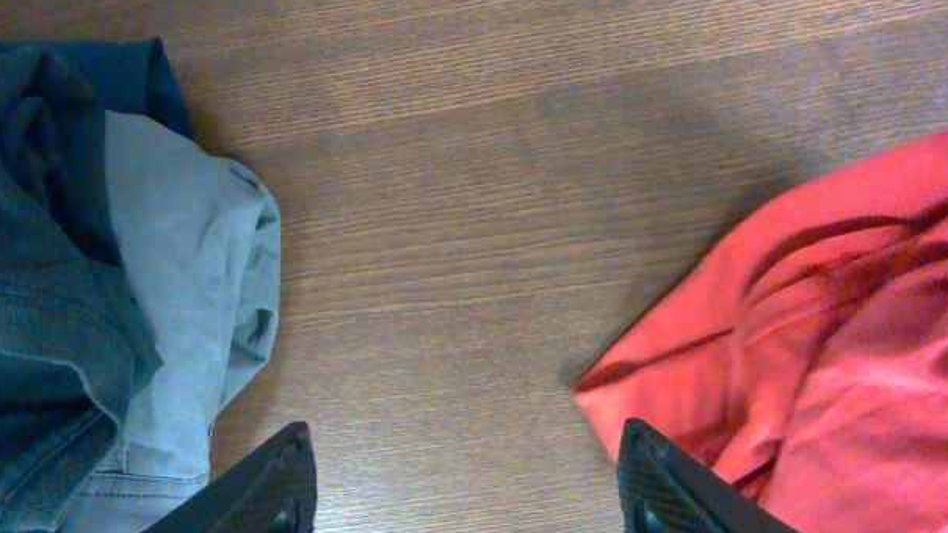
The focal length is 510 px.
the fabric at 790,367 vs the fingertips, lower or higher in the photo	higher
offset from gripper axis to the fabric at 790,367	right by 13.7 cm and down by 6.1 cm
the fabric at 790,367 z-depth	21.5 cm
